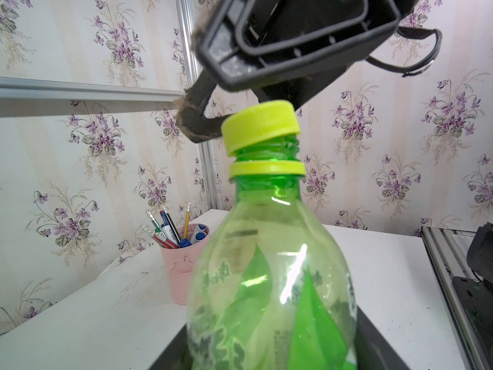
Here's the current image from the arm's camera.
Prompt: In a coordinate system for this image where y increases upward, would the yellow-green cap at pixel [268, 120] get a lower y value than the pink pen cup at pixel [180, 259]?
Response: no

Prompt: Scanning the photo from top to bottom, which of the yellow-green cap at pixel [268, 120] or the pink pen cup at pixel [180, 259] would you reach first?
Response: the yellow-green cap

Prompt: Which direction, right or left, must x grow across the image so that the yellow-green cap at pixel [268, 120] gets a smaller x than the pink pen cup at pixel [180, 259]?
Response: left

